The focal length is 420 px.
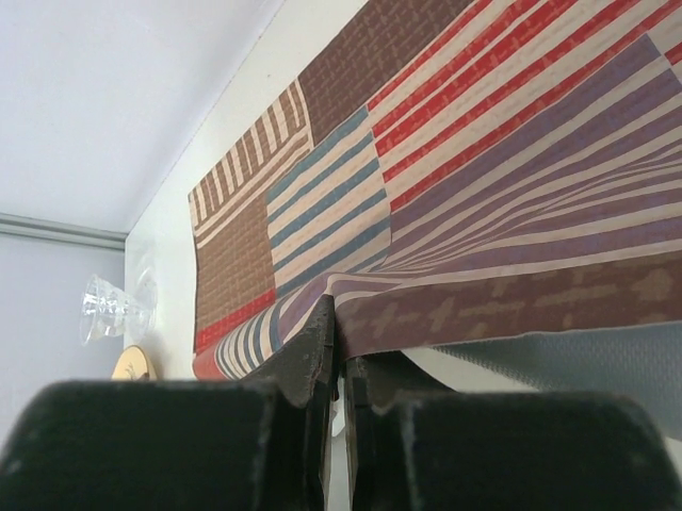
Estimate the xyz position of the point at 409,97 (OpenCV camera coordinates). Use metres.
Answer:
(0.048, -0.116, 0.304)

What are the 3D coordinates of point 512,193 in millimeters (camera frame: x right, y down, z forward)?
(99, -37, 246)

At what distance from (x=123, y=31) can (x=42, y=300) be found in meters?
0.50

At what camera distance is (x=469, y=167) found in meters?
0.27

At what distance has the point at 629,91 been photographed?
0.20 metres

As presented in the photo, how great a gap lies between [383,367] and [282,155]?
0.36 m

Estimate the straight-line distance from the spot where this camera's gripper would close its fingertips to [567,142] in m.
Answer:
0.17

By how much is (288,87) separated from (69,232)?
2.000ft

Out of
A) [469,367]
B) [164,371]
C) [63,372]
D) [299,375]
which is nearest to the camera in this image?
[299,375]

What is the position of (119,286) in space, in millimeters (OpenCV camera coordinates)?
(-449, 63, 827)

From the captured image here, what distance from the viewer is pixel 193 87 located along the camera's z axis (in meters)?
0.58

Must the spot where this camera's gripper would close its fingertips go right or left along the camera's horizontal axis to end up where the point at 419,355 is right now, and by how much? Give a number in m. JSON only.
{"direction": "right", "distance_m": 0.048}

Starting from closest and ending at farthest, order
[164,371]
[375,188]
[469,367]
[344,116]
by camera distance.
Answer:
1. [469,367]
2. [375,188]
3. [344,116]
4. [164,371]

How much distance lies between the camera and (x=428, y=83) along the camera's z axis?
29.3 cm

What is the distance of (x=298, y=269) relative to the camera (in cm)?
36.7

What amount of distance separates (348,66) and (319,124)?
55 mm

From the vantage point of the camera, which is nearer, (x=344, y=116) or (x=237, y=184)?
(x=344, y=116)

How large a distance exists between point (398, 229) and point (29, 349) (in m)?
0.71

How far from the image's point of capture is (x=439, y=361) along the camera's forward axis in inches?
9.67

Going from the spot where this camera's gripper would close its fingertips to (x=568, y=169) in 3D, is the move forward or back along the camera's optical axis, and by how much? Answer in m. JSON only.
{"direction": "forward", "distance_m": 0.074}

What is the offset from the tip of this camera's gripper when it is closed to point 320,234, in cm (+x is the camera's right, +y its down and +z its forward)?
(-1.8, -3.4, 20.3)

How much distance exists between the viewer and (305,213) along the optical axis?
0.37 metres

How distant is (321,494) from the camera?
6.7 cm

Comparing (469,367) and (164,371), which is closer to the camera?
(469,367)

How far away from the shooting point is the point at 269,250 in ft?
1.34

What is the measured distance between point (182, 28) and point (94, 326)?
42.6 cm
